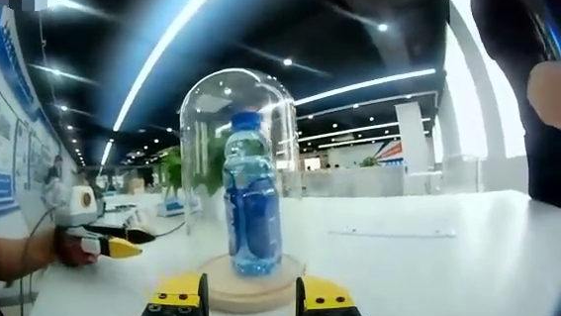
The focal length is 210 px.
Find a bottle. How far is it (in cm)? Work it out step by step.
Position in the image: (251, 198)
Edge pixels: (225, 195), (277, 191)
Span in pixels = sqrt((277 - 225)**2 + (195 - 191)**2) = 52 px
Actual span ~ 6.4 cm
Distance from the camera = focal length * actual span / span in pixels = 210 * 6.4 / 52 = 25.8 cm
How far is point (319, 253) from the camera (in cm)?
33.5
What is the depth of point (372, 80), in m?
3.127
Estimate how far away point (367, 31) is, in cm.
208.3
